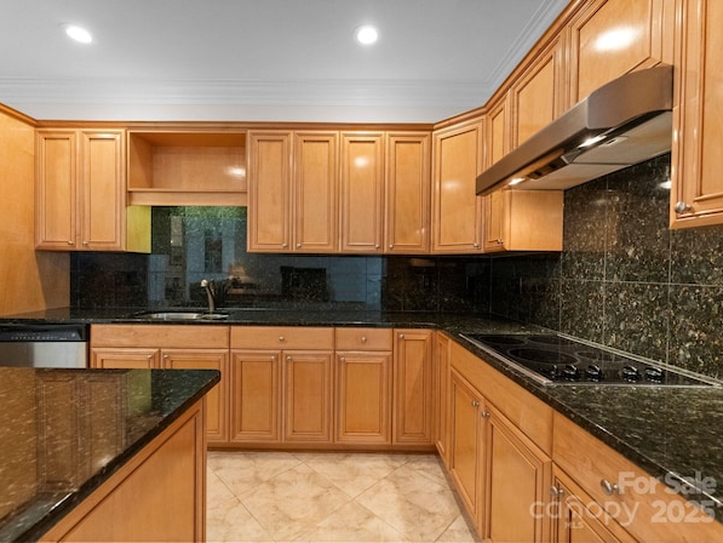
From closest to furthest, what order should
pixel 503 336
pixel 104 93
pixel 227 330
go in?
pixel 503 336 < pixel 227 330 < pixel 104 93

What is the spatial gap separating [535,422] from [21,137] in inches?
143

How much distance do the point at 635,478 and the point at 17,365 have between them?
10.7 feet

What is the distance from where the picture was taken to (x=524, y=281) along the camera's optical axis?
2593 mm

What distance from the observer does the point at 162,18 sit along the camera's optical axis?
221 cm

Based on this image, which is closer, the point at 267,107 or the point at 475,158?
the point at 475,158

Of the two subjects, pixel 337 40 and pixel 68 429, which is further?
pixel 337 40

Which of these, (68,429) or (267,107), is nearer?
(68,429)

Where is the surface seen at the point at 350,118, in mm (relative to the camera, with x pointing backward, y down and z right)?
(-3058, -1233, -89)

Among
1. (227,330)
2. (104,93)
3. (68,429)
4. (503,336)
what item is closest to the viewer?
(68,429)

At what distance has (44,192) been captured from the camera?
2.82 m

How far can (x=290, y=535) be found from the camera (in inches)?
71.8

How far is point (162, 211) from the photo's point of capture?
3167mm

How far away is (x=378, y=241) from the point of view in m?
2.84

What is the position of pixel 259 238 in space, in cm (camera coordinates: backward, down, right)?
(-281, -25, -76)

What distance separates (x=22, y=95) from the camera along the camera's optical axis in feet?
9.93

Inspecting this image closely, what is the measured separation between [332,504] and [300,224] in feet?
5.91

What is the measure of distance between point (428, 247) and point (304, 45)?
1601 millimetres

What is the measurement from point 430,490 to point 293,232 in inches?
74.8

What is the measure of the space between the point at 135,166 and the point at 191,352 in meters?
1.52

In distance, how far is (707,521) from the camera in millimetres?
658

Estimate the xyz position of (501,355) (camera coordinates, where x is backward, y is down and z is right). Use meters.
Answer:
(-1.63, 0.36, 0.60)

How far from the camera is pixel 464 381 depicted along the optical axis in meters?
1.96
